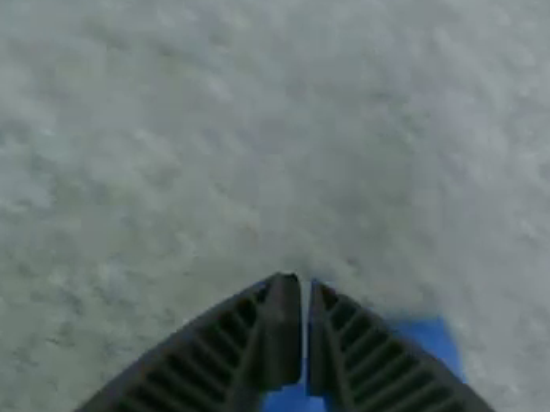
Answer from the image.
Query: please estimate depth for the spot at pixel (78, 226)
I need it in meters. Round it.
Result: 0.29
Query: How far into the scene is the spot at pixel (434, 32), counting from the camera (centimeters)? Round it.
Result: 37
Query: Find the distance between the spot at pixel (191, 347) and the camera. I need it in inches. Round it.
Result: 4
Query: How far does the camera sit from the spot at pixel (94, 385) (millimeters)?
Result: 292
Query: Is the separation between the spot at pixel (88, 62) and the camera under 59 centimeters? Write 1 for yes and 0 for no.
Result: 1
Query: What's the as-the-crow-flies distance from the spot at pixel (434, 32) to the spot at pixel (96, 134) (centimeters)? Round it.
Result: 19
